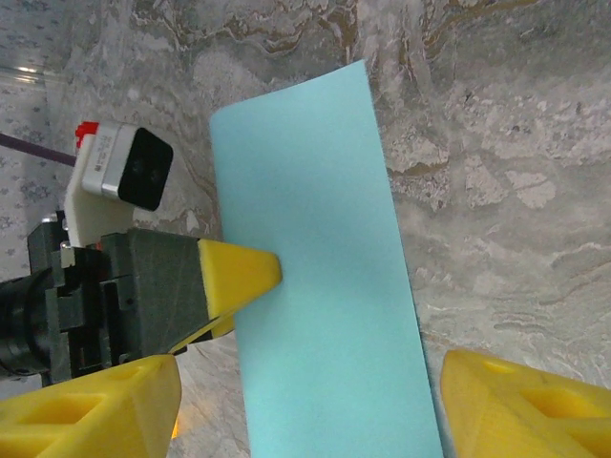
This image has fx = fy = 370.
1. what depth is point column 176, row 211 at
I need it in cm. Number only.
33.6
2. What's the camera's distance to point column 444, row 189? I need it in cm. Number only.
15.2
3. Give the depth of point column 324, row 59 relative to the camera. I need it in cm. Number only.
19.4
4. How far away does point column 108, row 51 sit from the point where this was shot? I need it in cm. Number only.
44.2
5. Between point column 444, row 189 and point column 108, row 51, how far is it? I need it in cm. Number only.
45.8
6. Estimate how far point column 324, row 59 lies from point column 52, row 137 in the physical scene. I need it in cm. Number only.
72.0
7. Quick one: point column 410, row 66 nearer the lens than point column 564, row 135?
Nope.
